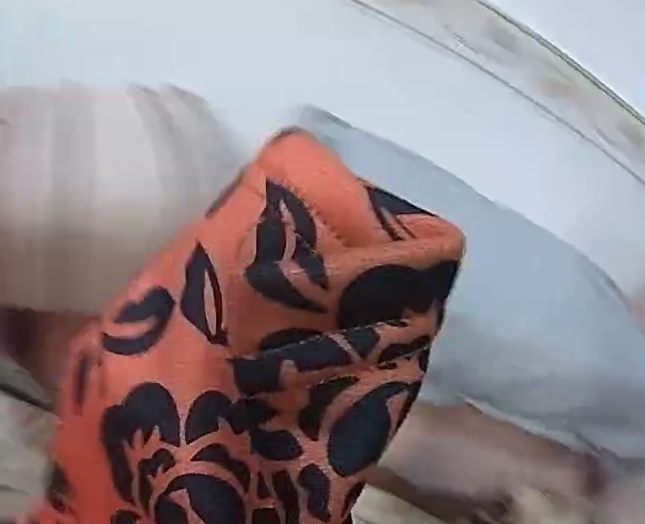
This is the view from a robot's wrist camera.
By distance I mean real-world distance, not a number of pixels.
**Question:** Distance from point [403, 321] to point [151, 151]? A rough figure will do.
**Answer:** Approximately 32 cm.

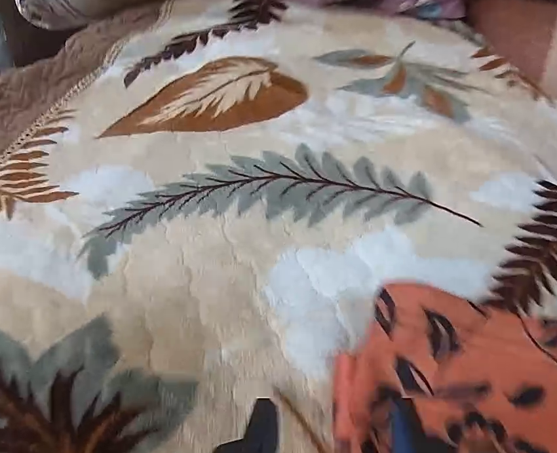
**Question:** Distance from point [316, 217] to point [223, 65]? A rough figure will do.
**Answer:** Approximately 20 cm.

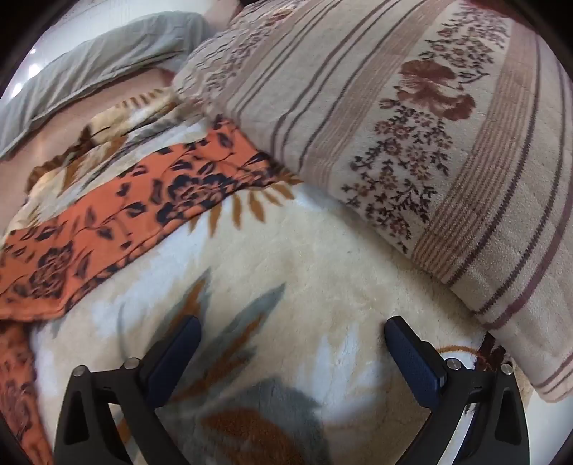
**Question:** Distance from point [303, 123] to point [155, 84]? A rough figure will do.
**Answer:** Approximately 44 cm.

